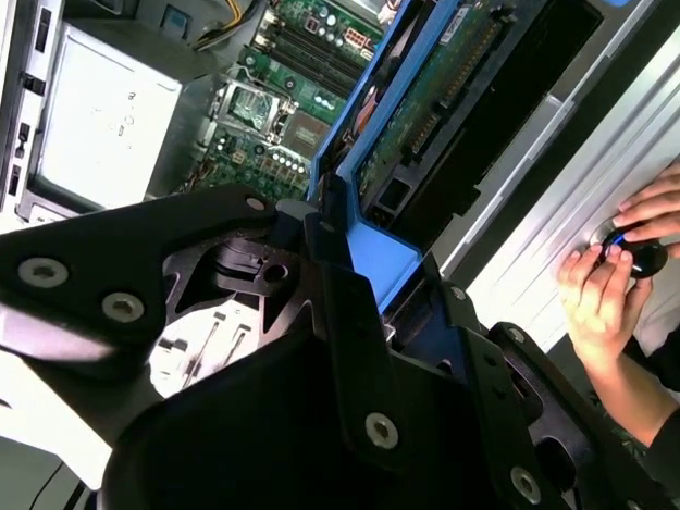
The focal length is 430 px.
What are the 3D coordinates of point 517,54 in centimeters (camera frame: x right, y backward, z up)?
(4.6, -11.1, 5.2)

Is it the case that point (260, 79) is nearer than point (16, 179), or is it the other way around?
point (16, 179)

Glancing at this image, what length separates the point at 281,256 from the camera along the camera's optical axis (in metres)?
0.108

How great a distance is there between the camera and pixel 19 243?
68 millimetres

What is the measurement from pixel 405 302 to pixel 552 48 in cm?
8.1

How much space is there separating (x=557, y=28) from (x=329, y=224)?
77 millimetres

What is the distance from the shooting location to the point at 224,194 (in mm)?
105

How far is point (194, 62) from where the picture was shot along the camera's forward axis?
354 millimetres

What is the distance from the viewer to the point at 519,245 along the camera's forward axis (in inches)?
20.64

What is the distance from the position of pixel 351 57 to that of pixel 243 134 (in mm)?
133

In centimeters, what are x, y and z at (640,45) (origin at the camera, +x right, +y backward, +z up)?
(18.6, -26.2, 13.0)

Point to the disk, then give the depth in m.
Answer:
(428,90), 0.128 m

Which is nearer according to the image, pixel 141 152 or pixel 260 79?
pixel 141 152

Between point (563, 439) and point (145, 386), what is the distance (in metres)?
0.091

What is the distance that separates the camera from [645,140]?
463 millimetres

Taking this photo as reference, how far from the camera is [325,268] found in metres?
0.095

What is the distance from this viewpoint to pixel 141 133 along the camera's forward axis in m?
0.305

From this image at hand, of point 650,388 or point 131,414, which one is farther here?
point 650,388
